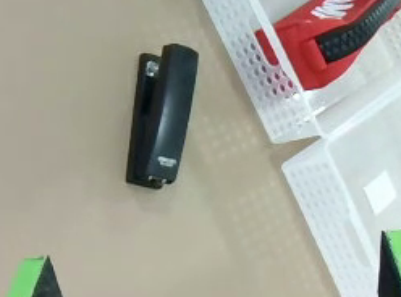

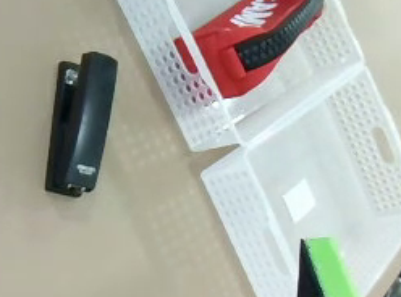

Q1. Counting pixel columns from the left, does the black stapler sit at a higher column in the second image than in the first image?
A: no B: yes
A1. A

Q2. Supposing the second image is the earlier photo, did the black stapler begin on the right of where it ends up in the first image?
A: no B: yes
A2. A

